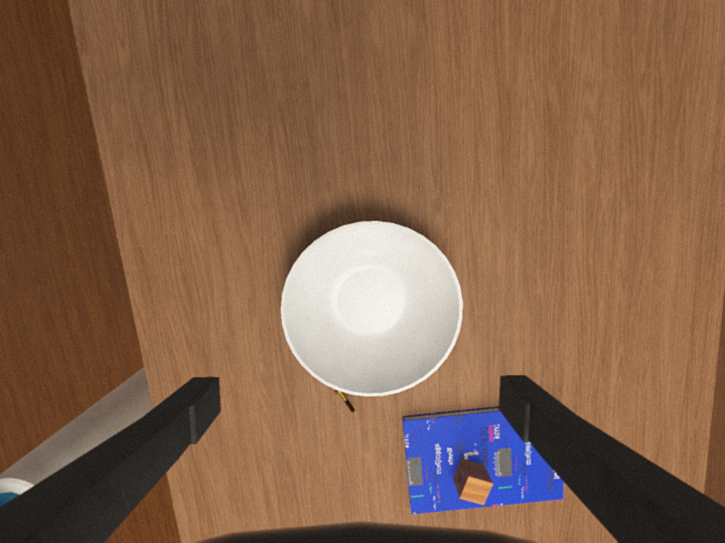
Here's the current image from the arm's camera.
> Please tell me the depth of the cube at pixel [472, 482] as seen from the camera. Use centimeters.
38.5 cm
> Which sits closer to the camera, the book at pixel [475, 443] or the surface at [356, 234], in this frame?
The surface at [356, 234]
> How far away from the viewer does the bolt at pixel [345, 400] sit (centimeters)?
40.0 cm
